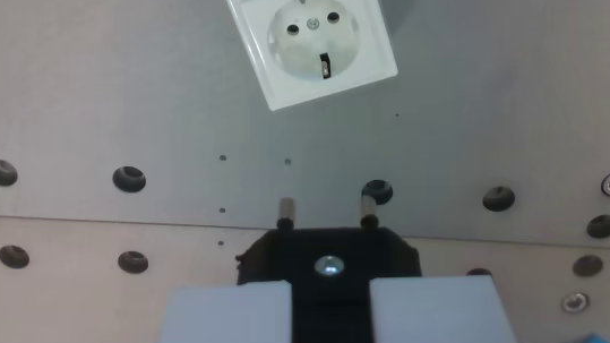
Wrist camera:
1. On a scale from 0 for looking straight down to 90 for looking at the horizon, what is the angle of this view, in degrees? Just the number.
34
